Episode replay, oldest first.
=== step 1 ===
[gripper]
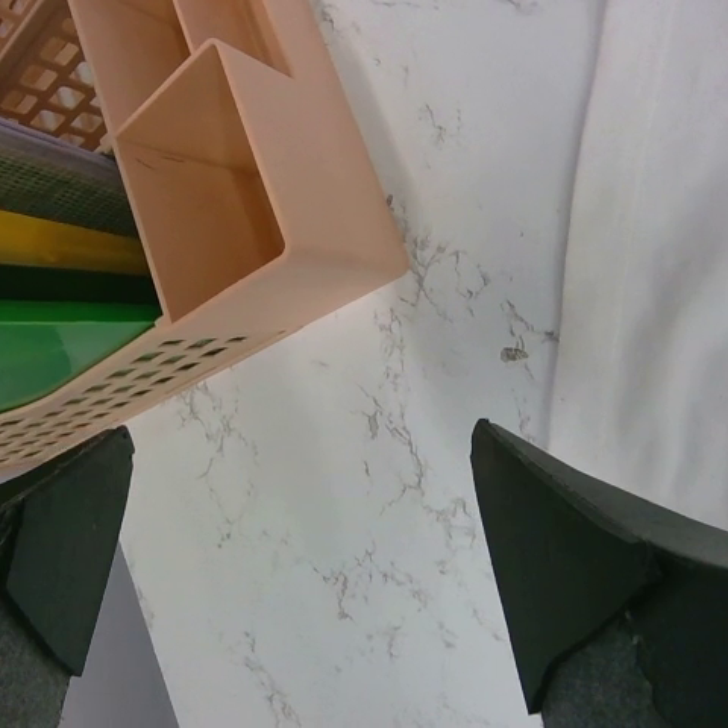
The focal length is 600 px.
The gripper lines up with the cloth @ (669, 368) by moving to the right.
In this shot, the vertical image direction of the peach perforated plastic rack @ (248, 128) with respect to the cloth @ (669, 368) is up.
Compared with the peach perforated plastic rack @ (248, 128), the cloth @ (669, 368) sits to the right in the photo.
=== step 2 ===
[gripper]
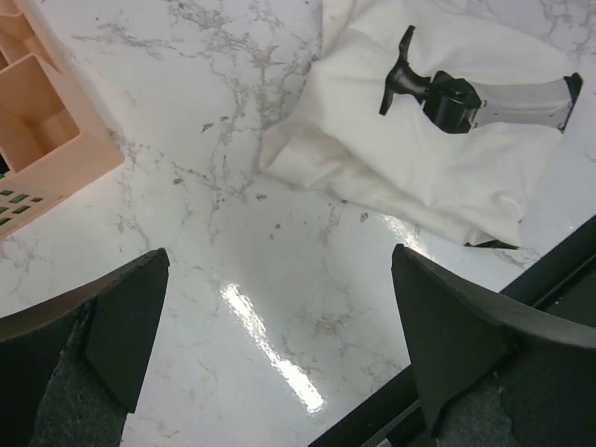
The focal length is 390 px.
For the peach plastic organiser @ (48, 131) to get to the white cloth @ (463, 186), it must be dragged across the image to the right.
